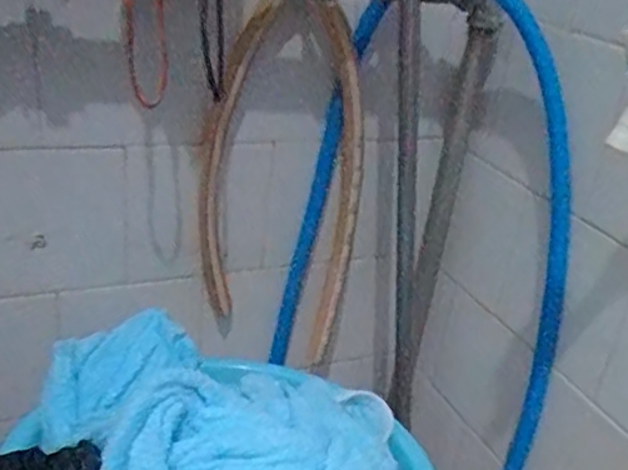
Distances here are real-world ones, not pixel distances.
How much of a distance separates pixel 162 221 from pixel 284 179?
13.5 centimetres

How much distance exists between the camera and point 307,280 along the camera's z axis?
813 millimetres

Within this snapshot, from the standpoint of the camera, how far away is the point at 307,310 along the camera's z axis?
0.813 metres

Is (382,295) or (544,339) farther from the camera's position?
(382,295)

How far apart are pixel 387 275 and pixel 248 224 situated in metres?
0.191

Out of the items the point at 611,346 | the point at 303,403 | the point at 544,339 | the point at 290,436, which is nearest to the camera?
the point at 290,436

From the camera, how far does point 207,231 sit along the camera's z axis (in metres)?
0.735

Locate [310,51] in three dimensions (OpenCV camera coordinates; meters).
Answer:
(-0.003, -0.178, 0.692)

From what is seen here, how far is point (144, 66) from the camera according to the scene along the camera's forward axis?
585mm

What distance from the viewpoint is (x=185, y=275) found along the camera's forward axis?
2.456ft

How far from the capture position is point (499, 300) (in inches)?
30.86

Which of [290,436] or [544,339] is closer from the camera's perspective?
[290,436]

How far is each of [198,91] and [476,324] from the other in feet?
1.344

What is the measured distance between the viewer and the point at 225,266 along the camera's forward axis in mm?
761

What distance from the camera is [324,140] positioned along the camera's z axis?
0.740 metres

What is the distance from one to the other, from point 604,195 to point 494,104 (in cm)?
16.9

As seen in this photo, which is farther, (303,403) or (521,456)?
(521,456)

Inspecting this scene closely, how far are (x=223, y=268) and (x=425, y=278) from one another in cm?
24.3

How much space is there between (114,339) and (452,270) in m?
0.392

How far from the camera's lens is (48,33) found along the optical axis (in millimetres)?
645

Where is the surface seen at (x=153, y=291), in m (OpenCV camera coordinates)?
(-0.169, 0.060, 0.741)

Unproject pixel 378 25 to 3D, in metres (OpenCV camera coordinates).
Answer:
(0.060, -0.196, 0.669)

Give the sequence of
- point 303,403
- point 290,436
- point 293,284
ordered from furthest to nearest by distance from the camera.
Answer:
point 293,284
point 303,403
point 290,436
